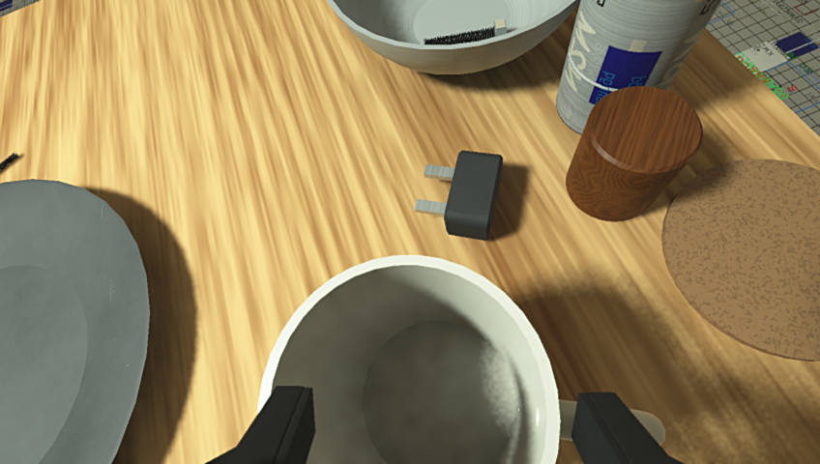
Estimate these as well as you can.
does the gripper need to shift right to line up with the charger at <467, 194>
Yes.

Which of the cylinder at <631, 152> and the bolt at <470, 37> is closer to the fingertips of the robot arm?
The cylinder.

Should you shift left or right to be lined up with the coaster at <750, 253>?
Right.

